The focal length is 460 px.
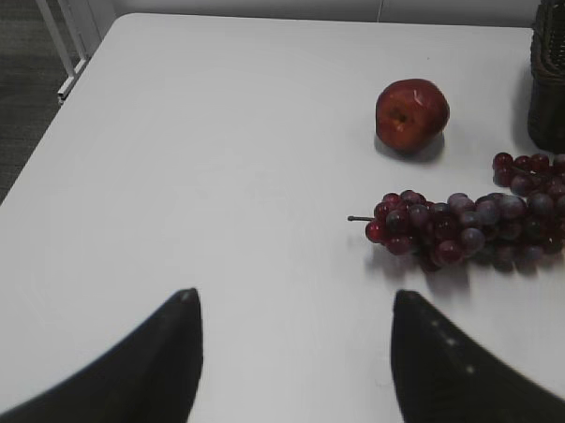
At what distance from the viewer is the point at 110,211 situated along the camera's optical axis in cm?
45.9

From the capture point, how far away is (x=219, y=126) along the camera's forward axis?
0.53 metres

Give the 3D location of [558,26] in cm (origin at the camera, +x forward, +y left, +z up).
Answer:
(54.6, -32.9, 22.1)

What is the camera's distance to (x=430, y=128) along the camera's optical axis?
18.20 inches

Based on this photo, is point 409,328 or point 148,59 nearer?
point 409,328

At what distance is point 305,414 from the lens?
33.8 centimetres

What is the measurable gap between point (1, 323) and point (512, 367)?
1.371 feet

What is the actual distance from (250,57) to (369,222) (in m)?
0.33

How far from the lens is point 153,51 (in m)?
0.63

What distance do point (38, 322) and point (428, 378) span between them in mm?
373

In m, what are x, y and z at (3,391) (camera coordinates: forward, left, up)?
(0.352, 0.209, -0.135)

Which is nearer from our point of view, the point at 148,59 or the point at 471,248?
the point at 471,248

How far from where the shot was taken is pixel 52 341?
379 mm

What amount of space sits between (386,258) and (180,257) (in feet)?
0.61

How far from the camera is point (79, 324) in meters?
0.39

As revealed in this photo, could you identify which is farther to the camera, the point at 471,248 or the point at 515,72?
the point at 515,72

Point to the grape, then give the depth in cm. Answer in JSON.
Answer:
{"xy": [472, 232], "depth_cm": 36.8}

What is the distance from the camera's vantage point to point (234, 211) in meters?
0.45
